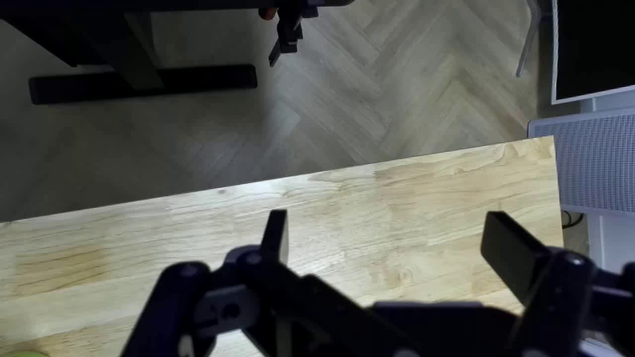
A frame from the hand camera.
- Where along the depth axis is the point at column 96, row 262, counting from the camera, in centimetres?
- 43.4 centimetres
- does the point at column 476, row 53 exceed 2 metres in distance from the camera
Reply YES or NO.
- NO
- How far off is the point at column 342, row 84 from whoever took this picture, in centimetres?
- 127.1 centimetres
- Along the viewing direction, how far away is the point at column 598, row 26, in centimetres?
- 129.9 centimetres
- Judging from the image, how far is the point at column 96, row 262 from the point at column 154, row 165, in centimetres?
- 72.4 centimetres
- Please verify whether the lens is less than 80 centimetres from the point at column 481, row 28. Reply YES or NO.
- NO
